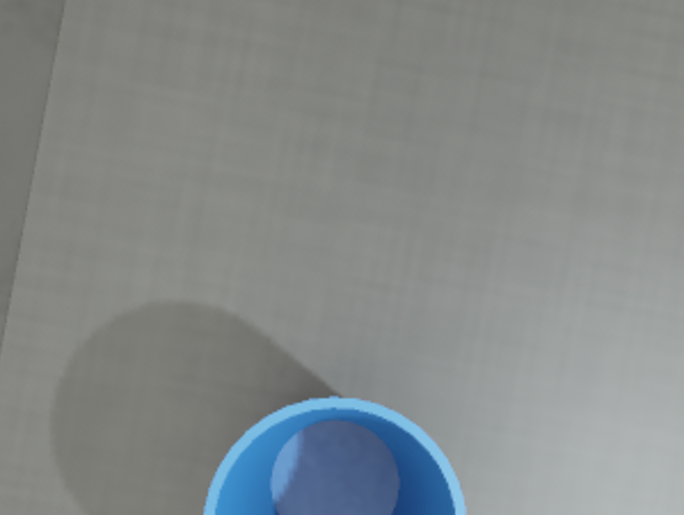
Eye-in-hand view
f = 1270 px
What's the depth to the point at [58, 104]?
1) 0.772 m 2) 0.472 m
2
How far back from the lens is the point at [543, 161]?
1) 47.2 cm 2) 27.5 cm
1
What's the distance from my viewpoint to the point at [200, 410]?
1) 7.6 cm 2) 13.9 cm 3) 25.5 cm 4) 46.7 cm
4
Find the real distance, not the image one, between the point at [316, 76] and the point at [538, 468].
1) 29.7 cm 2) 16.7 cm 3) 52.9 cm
2
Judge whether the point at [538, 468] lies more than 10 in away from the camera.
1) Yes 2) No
1
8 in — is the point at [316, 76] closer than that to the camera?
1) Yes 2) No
2
